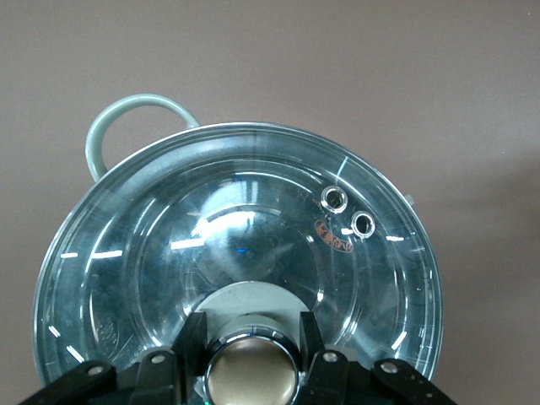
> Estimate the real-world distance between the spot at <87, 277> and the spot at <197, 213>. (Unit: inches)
3.0
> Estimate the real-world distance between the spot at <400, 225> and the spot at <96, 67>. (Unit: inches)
11.9
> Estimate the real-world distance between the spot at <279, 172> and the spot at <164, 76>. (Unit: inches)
7.2
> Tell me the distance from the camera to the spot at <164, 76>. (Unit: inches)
12.2
